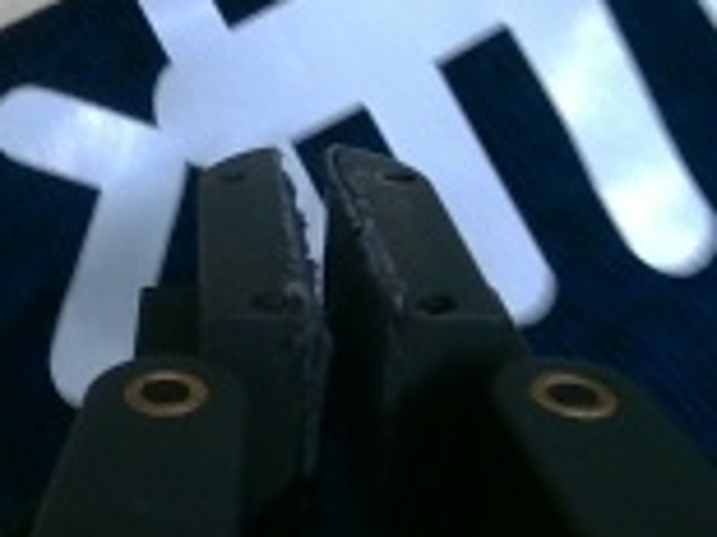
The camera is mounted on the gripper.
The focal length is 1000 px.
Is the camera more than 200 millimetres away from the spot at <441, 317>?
No.
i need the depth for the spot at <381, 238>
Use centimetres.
8.9 centimetres.
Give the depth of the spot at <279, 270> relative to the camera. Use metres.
0.085 metres.
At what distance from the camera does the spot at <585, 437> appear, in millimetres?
71 millimetres.
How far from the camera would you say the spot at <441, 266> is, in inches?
3.4 inches.
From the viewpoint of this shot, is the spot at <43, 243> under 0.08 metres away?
No.
